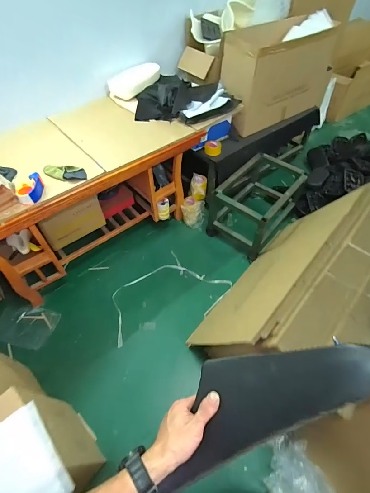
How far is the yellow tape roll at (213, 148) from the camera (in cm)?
178.5
